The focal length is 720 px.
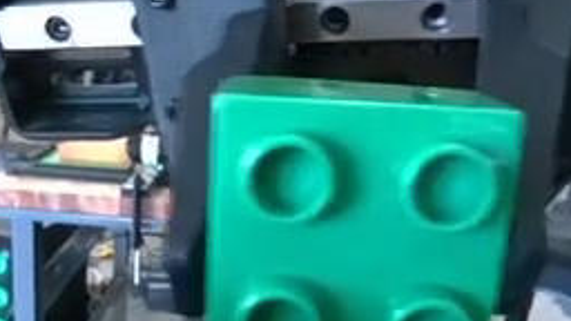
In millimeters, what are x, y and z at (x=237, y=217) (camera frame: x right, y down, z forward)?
(-5, 6, 81)

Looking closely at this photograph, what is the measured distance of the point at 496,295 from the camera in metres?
0.080

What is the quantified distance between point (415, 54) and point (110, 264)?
2.879 meters

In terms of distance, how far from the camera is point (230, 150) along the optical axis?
8.0 centimetres

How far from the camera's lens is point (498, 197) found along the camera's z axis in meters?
0.078

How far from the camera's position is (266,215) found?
78 millimetres

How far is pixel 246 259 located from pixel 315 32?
7.1cm

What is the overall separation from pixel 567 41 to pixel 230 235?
2.77 inches

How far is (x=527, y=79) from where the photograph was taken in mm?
119

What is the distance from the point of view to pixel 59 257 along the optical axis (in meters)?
2.260

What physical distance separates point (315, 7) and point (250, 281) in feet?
0.242

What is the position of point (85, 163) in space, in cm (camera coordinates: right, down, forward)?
(-51.3, 1.1, 184.7)

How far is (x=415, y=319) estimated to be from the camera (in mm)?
81

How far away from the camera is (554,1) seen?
124 mm

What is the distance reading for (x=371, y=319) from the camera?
82mm

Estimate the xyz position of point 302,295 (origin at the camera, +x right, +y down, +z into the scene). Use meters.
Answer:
(0.002, 0.015, 0.081)
